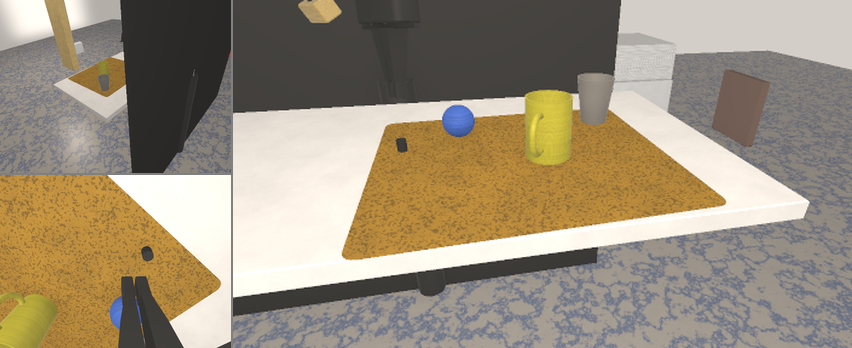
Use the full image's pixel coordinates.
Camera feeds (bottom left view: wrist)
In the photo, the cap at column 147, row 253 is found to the right of the gripper.
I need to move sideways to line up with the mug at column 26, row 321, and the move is 0.155 meters to the left.
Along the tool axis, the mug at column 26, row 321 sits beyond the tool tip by 0.038 meters.
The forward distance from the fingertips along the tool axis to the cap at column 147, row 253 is 0.072 meters.
